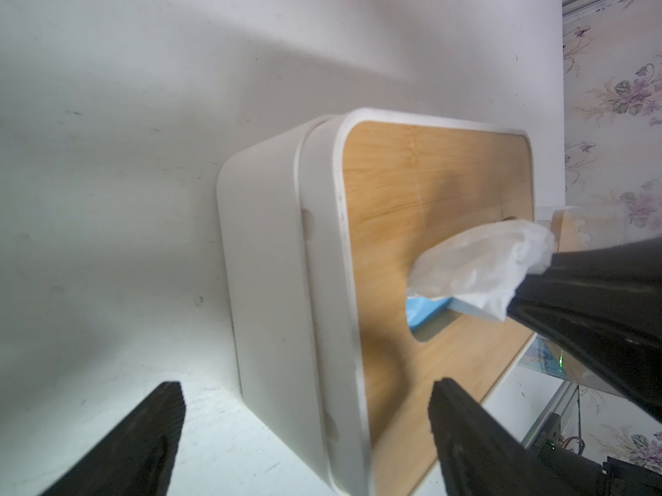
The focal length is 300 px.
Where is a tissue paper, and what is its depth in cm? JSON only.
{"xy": [474, 268], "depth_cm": 10.3}
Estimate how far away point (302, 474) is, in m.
0.165
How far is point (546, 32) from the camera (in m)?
0.526
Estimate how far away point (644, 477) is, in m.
0.380
